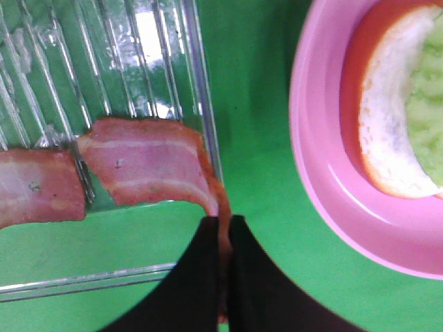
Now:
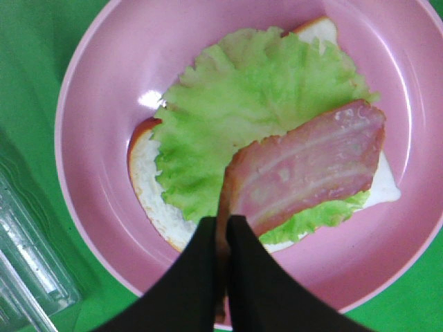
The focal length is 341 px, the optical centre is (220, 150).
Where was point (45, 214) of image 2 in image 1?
[211, 80]
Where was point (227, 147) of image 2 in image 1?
out of view
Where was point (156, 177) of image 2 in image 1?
[411, 72]
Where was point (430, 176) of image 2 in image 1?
out of view
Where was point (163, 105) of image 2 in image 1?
out of view
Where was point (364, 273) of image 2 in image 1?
out of view
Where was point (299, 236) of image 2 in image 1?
out of view
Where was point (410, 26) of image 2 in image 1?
out of view
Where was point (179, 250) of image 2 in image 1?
[371, 168]
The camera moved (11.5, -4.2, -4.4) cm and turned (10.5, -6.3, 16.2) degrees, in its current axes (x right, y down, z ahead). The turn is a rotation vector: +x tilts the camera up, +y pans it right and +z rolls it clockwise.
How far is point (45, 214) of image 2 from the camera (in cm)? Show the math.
In image 1: (211, 80)
Lens distortion: small
Corrected for the turn = (211, 80) rotated by (-10.5, 6.3, -16.2) degrees = (238, 143)
Parallax in x = 238 - 45 = 193 px
Pixels from centre = 238 - 220 = 18 px
Depth = (focal length · move right - pixels from centre · move ahead) / parallax = (341 · 11.5 - 18 · (-4.4)) / 193 = (3921.5 - (-79.2)) / 193 = 4000.7 / 193 = 20.7 cm
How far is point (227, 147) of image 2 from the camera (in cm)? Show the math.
In image 1: out of view, so can't triangulate
Estimated depth ≈ 17.6 cm
